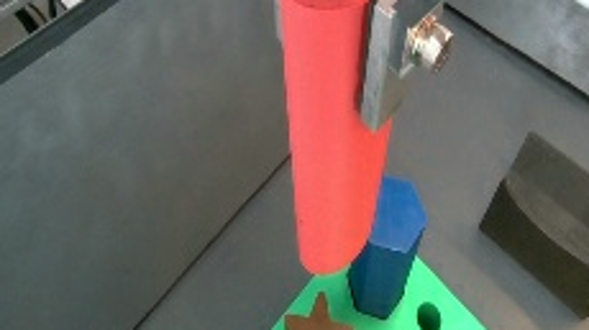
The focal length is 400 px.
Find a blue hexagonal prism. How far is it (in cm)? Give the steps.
Location: (377, 277)
Edge pixels: (365, 313), (410, 182)
Apparent size = √((410 - 365)² + (313 - 182)²) = 139 px
True size ≈ 10.6 cm
Depth = focal length · true size / apparent size = 400 · 10.6 / 139 = 30.5 cm
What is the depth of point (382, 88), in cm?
13.2
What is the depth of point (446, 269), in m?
0.430
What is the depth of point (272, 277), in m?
0.429
